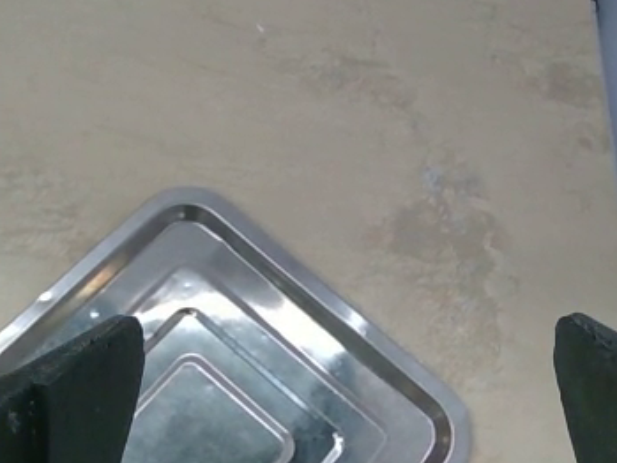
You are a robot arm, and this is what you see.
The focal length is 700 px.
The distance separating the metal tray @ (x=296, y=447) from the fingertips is 288 millimeters.
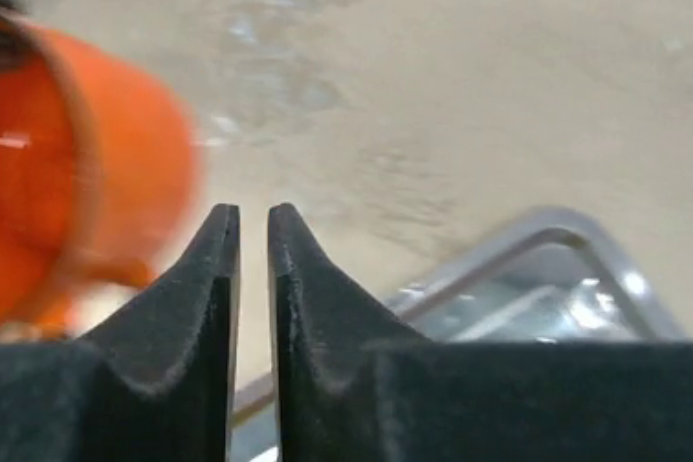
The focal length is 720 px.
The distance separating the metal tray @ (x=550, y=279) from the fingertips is 350 millimeters.
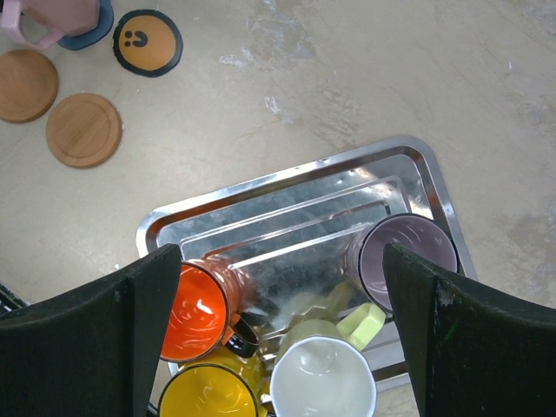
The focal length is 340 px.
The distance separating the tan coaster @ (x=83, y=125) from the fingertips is 366 millimeters.
